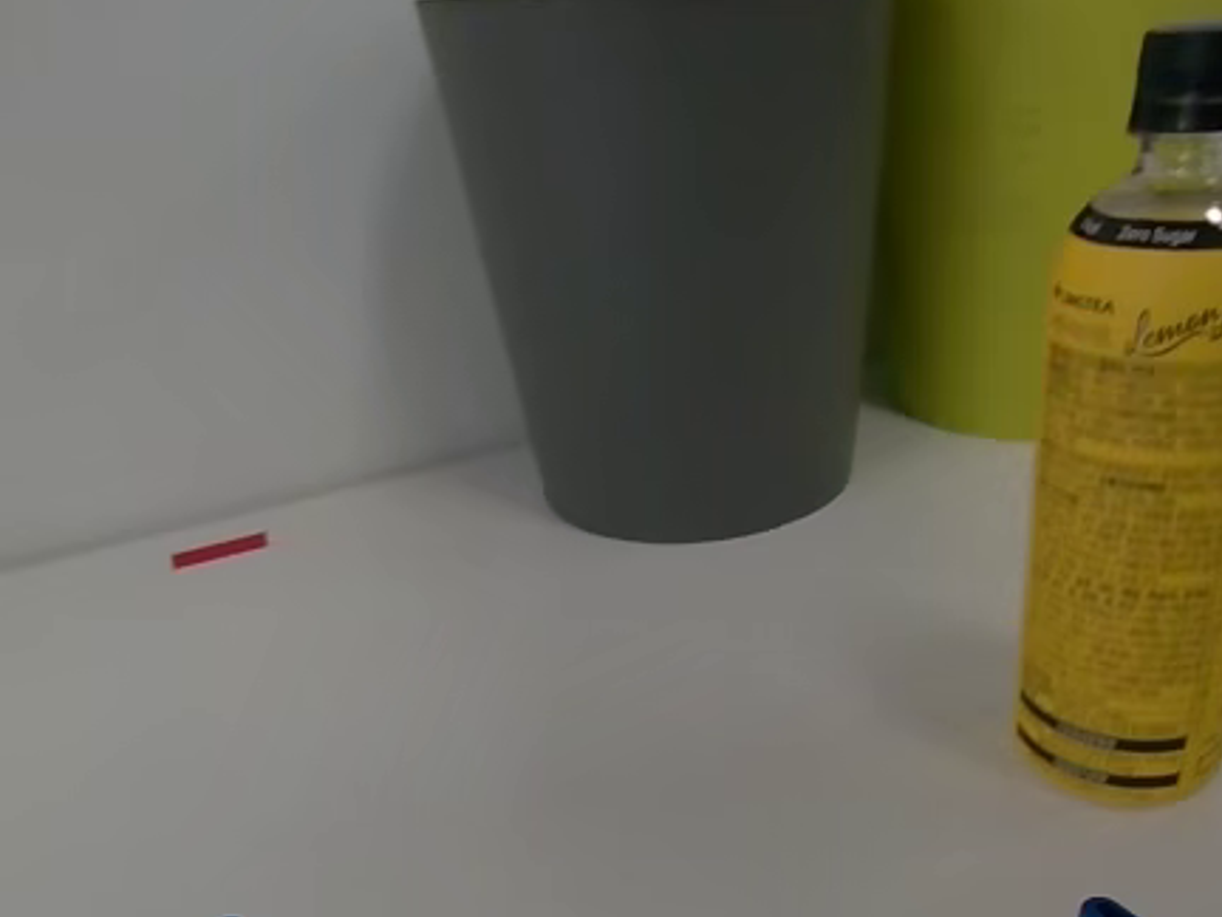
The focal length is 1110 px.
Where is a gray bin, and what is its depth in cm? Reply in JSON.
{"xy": [677, 239], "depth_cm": 43.5}
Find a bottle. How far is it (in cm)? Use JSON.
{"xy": [1175, 326], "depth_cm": 25.9}
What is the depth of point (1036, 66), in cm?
47.4
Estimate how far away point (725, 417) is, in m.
0.482
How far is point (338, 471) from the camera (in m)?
0.613
